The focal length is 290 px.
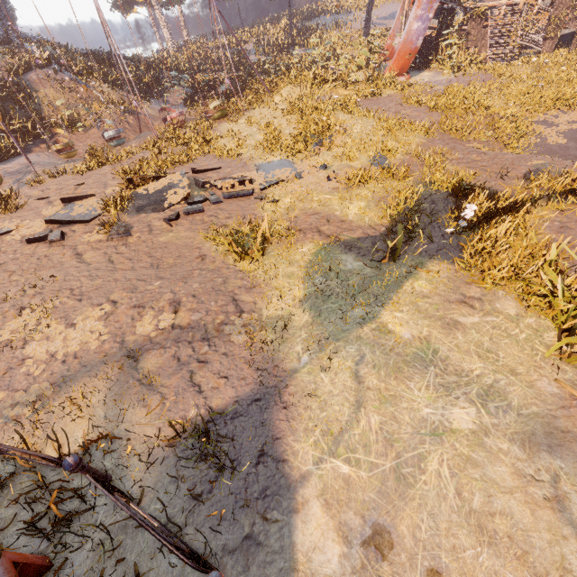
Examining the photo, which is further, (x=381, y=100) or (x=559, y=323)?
(x=381, y=100)

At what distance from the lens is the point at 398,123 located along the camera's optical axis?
11.4 m

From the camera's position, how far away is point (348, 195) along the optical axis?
855cm

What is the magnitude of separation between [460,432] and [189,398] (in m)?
3.70

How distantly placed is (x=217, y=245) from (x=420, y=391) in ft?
18.4

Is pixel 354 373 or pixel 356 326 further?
pixel 356 326

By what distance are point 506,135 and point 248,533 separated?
49.5 feet

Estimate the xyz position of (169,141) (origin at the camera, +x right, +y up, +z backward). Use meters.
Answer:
(-5.95, 7.36, -14.48)

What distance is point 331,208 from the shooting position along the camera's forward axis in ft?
26.6

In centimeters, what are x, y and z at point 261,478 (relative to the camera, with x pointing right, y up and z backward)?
(-34, -234, -356)

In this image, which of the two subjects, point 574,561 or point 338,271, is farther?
point 338,271

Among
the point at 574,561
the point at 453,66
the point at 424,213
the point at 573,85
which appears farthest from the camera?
the point at 453,66

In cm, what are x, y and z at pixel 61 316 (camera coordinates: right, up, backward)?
(-459, -57, -584)

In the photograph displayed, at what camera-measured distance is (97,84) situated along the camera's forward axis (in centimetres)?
1989

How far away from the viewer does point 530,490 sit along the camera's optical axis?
10.4 feet

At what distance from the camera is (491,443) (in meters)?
3.55

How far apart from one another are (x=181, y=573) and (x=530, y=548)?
3.57 m

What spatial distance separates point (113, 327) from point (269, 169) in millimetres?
8243

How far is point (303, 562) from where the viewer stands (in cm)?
305

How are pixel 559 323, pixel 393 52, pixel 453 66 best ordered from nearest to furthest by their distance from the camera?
pixel 559 323 → pixel 453 66 → pixel 393 52

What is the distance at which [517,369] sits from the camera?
13.7 ft

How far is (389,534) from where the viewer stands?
10.3 feet

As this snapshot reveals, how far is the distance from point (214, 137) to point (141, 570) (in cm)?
1549
